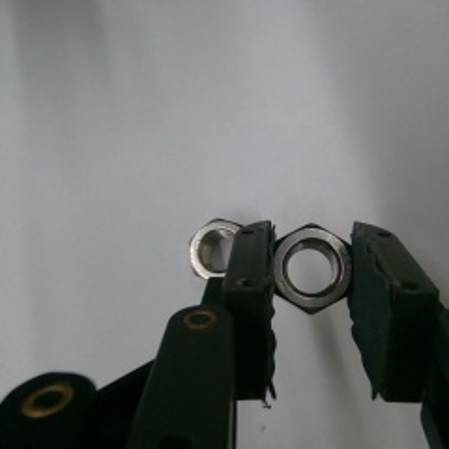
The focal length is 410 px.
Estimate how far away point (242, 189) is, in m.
0.153
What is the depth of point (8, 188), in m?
0.165
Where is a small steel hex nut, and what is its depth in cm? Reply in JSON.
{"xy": [219, 229], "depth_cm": 14.2}
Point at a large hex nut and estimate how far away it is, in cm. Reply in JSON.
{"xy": [311, 238], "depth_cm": 10.8}
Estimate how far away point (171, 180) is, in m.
0.158
